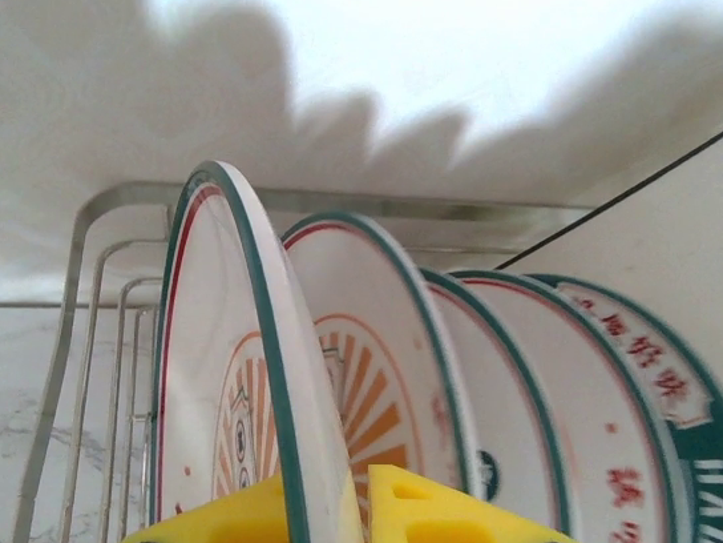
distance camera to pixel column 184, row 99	19cm
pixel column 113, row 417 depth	28cm
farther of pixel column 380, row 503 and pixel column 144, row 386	pixel column 144, row 386
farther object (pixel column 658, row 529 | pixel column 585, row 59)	pixel column 585, row 59
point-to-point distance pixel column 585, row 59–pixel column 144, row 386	27cm
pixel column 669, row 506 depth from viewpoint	16cm
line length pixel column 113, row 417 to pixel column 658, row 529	26cm
